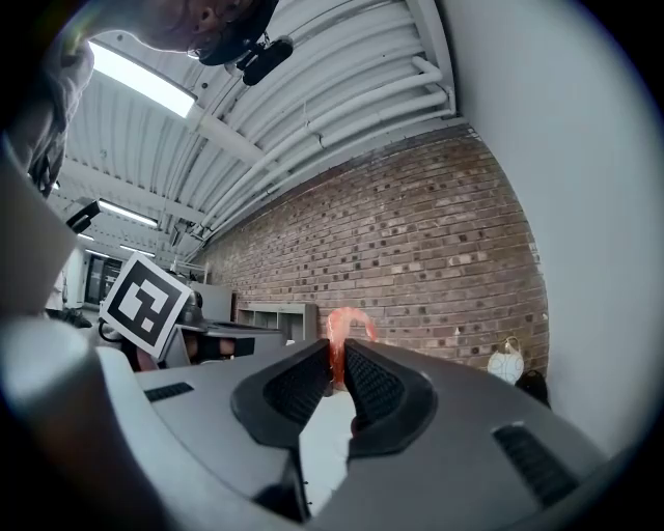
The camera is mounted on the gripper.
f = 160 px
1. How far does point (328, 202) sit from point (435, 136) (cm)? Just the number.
101
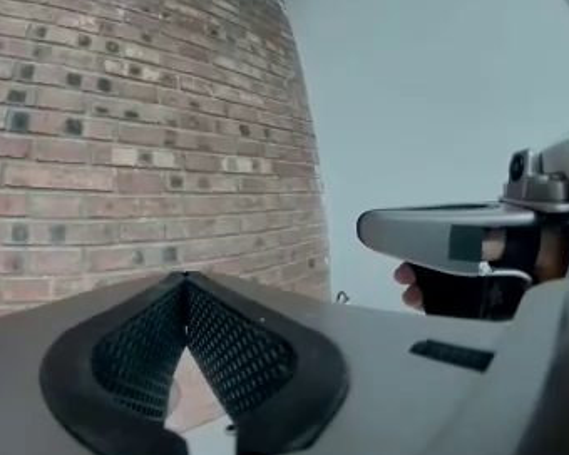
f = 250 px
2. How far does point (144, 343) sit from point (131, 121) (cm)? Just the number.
57
